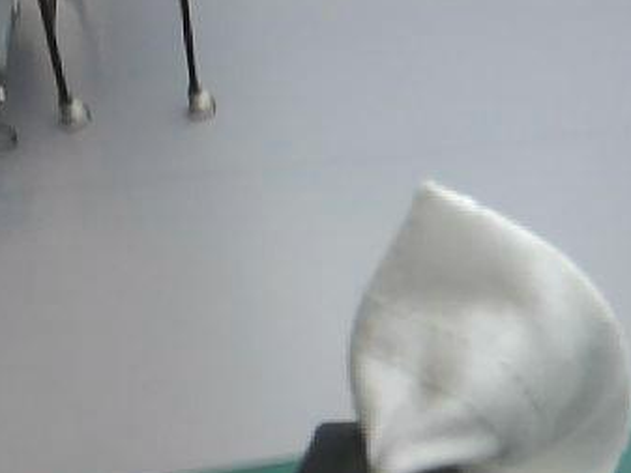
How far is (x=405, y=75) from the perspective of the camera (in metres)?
2.69

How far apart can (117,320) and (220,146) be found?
65.5 cm

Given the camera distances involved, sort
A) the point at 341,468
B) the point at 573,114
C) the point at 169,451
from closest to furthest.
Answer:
1. the point at 341,468
2. the point at 169,451
3. the point at 573,114

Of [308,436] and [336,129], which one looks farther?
[336,129]

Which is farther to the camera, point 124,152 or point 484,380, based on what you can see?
point 124,152

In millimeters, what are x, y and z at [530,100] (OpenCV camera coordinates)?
(602, -383, 2559)

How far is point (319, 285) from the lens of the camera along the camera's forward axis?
2.05 metres

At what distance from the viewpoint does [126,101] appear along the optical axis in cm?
268.9

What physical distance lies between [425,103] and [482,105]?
0.16 metres

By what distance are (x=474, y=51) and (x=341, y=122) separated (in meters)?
0.54

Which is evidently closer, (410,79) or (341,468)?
(341,468)

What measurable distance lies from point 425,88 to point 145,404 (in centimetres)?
128.0

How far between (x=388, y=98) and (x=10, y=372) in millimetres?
1266

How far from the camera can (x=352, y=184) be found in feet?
7.63

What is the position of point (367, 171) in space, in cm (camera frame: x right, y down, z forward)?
(13.5, -16.8, 236.3)

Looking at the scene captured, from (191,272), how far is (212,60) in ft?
3.08

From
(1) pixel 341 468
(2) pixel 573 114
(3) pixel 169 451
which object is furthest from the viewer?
(2) pixel 573 114

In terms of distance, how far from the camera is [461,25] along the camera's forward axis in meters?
2.91

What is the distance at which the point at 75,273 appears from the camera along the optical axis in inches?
84.08

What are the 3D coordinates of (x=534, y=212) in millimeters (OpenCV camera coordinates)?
(522, -58, 2178)

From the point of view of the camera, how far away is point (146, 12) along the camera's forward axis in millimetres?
3116

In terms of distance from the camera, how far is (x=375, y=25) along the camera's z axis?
293.9cm

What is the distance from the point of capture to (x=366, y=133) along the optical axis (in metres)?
2.48
